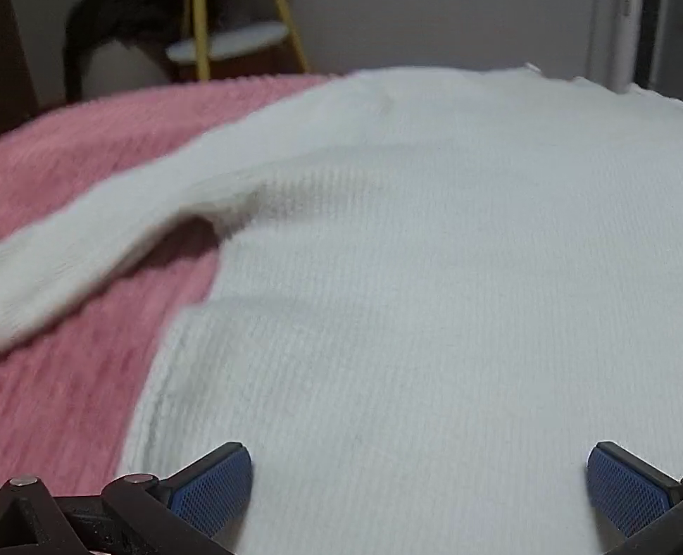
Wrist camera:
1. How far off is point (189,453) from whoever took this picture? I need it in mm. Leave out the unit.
150
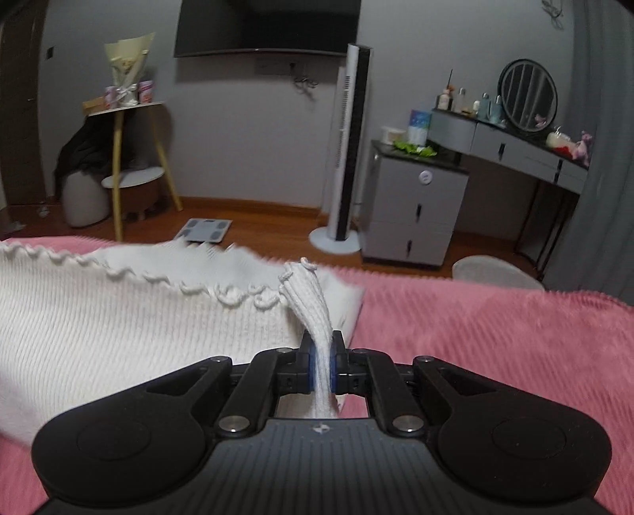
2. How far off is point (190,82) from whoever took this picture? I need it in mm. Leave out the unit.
1311
